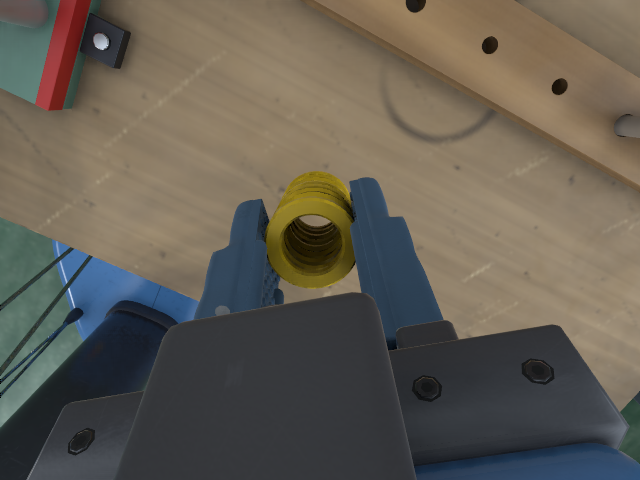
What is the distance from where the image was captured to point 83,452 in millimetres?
69

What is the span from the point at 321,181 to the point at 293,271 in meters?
0.044

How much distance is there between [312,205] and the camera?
13.2 cm

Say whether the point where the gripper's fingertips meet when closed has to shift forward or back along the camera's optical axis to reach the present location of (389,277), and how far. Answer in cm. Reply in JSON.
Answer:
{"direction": "back", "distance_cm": 5.6}

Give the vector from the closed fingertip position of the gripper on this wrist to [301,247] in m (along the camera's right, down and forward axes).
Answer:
(-0.005, 0.011, 0.009)

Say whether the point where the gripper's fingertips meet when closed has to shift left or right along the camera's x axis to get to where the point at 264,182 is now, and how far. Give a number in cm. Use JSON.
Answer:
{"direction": "left", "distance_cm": 3.6}

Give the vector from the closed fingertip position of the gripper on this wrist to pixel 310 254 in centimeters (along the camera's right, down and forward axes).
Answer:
(-0.1, 1.4, 0.2)

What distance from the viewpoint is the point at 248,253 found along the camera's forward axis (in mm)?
124

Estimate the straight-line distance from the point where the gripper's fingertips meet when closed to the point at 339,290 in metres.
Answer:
0.163

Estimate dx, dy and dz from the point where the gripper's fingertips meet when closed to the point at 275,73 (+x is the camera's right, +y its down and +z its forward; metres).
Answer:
(-0.026, -0.100, 0.101)

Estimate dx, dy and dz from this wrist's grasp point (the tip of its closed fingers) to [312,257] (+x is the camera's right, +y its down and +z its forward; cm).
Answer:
(0.0, 1.5, 0.2)

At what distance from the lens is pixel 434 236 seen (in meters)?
0.297

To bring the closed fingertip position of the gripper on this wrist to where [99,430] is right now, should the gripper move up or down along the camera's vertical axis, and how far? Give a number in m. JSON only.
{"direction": "down", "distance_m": 0.042}

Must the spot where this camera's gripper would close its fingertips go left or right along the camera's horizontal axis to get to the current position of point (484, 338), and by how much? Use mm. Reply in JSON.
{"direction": "right", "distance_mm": 32}

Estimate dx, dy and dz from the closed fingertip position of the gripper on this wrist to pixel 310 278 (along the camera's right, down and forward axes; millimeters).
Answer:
(0, 22, -17)

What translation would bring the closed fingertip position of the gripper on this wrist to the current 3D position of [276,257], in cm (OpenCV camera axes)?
(-1.2, 1.4, -2.0)

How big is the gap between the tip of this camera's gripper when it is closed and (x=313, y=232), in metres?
0.032

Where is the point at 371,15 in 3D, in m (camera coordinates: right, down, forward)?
(0.029, -0.127, 0.227)

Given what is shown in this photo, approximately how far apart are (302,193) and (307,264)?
0.089ft

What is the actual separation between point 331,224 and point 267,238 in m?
0.061
